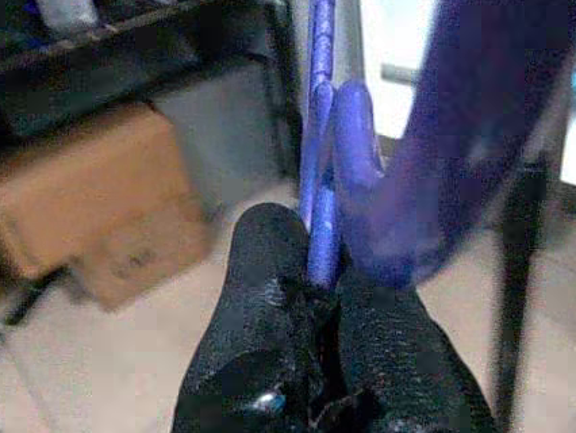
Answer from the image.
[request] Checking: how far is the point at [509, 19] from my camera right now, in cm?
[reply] 6.2 centimeters.
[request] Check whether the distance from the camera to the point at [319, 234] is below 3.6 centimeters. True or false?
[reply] False.
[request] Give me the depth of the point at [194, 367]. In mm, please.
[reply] 68 millimeters.
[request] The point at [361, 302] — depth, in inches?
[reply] 2.9 inches.
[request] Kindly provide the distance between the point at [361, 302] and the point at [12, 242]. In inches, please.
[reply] 48.3 inches.
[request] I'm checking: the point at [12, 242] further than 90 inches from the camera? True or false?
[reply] False.
